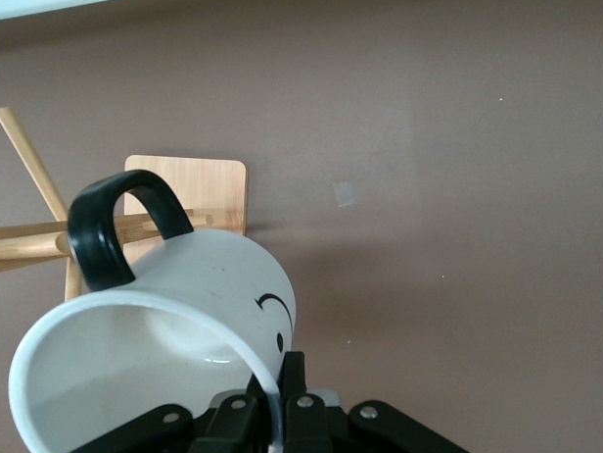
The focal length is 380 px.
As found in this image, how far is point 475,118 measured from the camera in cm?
45.6

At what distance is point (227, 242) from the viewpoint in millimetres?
164

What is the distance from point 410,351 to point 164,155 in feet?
1.339

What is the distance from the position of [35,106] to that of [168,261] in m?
0.516

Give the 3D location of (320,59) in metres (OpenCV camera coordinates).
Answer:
(0.024, -0.207, 0.471)

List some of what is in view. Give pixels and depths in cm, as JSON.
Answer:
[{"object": "handle", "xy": [113, 231], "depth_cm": 12.1}, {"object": "horizontal peg", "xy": [48, 244], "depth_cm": 16.4}, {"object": "cup", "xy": [164, 354], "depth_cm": 18.8}]

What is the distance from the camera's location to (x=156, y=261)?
0.141 meters

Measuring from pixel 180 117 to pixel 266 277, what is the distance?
1.310 ft

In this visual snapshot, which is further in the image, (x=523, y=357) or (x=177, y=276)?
(x=523, y=357)

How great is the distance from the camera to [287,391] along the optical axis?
12.7 cm

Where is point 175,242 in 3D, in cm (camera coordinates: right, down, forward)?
(-5.2, 0.7, 15.7)

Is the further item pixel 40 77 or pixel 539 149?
pixel 40 77

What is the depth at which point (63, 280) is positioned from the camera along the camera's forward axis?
0.527 metres

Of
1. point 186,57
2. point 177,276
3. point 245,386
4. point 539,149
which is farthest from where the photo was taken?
point 186,57

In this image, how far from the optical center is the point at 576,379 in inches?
18.26

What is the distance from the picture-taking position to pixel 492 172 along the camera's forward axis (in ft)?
1.502

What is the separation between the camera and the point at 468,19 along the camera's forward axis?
45.0 centimetres

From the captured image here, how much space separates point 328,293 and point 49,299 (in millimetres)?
392
